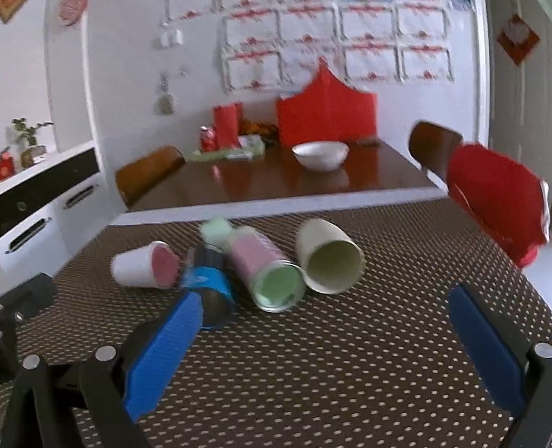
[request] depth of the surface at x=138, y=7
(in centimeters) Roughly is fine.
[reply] roughly 121 centimeters
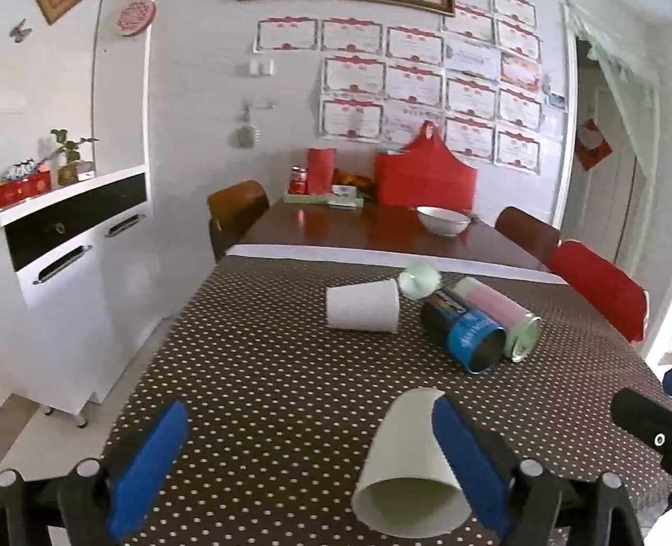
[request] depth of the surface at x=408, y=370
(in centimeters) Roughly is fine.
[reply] roughly 37 centimeters
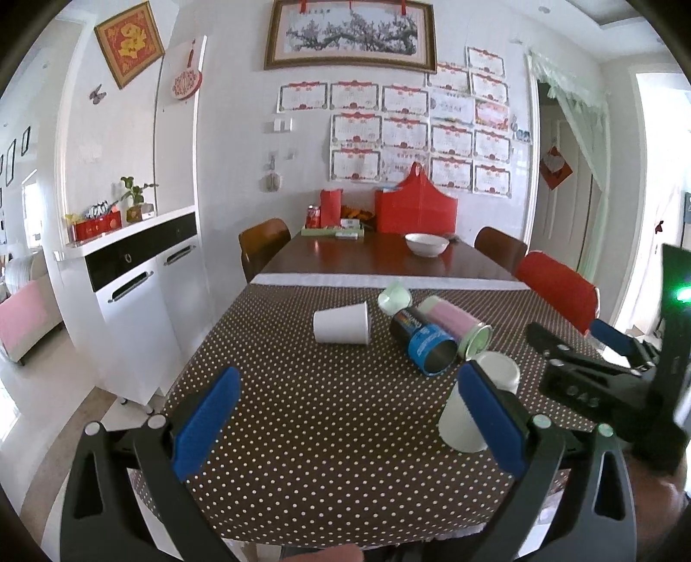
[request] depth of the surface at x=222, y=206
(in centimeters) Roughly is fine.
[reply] roughly 146 centimeters
